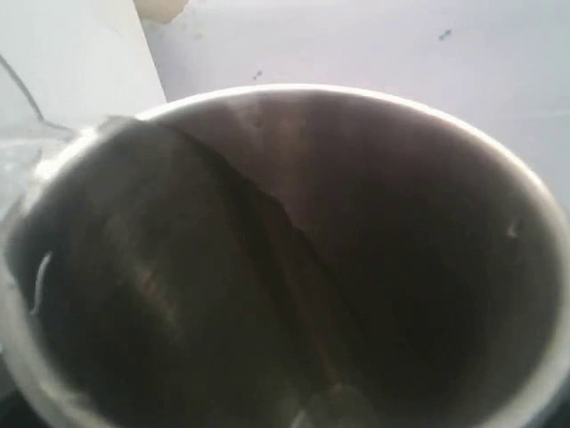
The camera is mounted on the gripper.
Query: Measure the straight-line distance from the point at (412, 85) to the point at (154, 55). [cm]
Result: around 29.4 centimetres
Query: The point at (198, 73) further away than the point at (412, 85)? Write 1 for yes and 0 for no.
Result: 1
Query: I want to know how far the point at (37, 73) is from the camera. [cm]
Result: around 31.5 centimetres
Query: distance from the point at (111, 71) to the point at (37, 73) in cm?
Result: around 8.2 centimetres
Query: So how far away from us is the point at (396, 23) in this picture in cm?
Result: around 41.8 centimetres
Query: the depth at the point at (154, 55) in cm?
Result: around 51.3 centimetres
